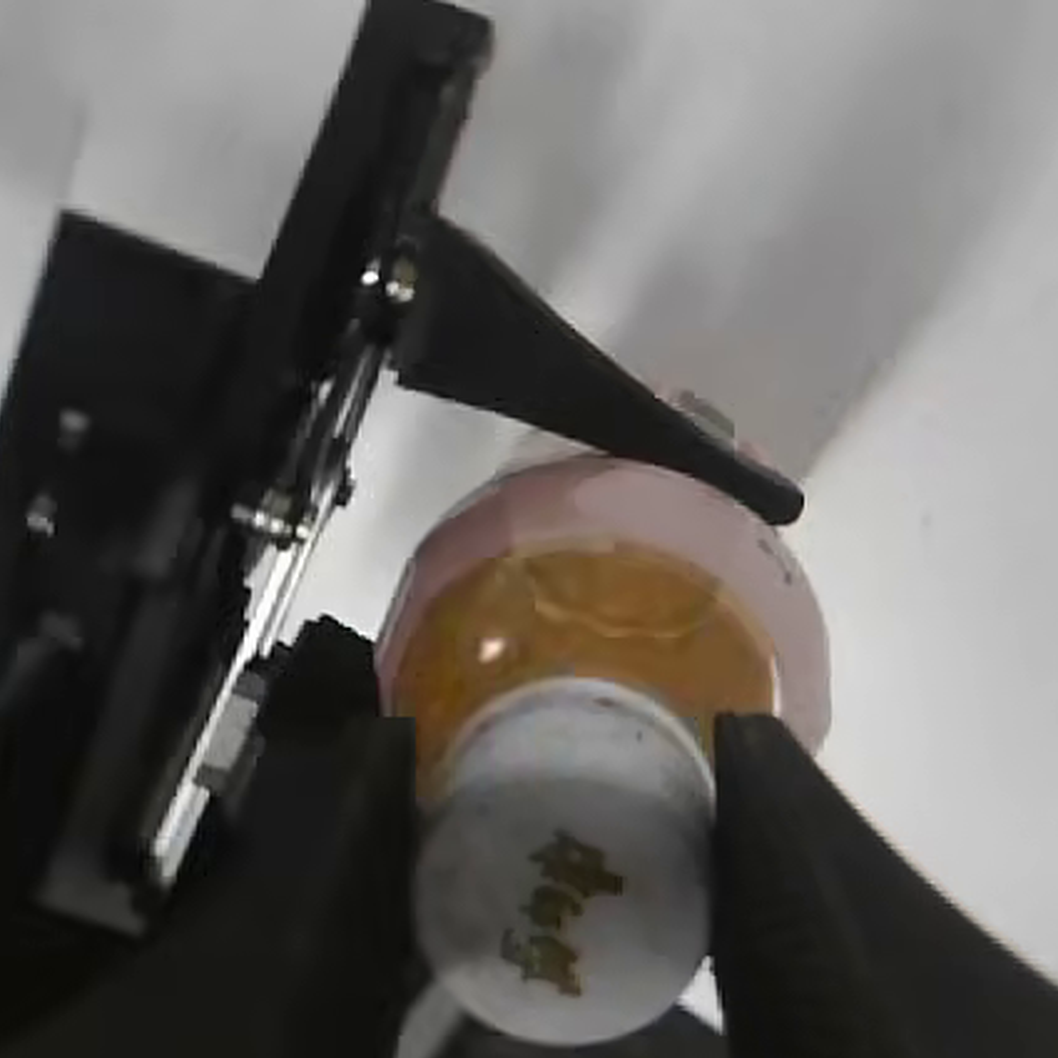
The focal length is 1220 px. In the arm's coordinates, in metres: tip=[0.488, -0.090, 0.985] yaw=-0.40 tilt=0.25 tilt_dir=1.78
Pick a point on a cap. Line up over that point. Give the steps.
Cap: at (563, 899)
Where the gripper would land: (569, 808)
Offset right in the picture ≈ 0.001 m
Offset up in the picture ≈ -0.001 m
Picture right, in the arm's axes = (cos(yaw), sin(yaw)) = (cos(-0.40), sin(-0.40)) = (0.921, -0.389)
Picture up, in the arm's axes = (-sin(yaw), cos(yaw)) = (0.389, 0.921)
Move = offset right · picture right + offset up · picture up = 0.001 · (0.921, -0.389) + (-0.001) · (0.389, 0.921) = (0.001, -0.001) m
Goal = tip + move = (0.488, -0.090) + (0.001, -0.001) = (0.489, -0.091) m
Distance to move = √(0.001² + (-0.001)²) = 0.001 m
Lined up before the move (within 0.02 m)? 0.001 < 0.02, so yes
